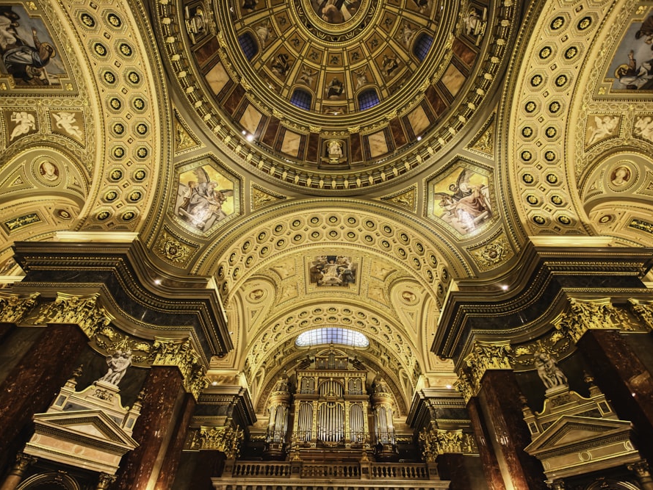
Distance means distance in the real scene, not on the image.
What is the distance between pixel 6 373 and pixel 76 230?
188 inches

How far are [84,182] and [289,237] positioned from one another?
755 cm

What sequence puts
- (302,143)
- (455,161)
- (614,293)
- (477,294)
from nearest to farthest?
(614,293) → (477,294) → (455,161) → (302,143)

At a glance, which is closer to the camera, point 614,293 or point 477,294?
point 614,293

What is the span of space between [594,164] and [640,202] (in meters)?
2.16

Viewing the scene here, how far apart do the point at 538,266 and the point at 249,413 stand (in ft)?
45.1

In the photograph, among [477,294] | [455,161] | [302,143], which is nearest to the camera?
[477,294]

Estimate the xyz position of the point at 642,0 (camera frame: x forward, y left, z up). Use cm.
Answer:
(980, -815, 632)

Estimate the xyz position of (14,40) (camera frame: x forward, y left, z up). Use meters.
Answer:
(10.52, 8.73, 5.73)

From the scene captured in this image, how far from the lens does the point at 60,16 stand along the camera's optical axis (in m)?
10.3

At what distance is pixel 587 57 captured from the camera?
1094 centimetres

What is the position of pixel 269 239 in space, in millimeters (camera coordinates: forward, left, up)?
(15339, 2305, 242)

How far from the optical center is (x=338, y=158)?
53.2 ft

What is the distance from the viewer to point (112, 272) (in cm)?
1038

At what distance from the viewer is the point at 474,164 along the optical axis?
13.4 metres

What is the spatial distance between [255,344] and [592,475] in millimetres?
14293

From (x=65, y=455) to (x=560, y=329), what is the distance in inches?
456

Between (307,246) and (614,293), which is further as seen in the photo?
(307,246)

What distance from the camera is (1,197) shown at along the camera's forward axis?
12.4 m

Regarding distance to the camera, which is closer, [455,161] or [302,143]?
[455,161]

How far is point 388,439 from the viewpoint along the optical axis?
18.2 meters

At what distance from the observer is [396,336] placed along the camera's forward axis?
19.4 m

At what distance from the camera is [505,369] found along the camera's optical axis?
994 centimetres
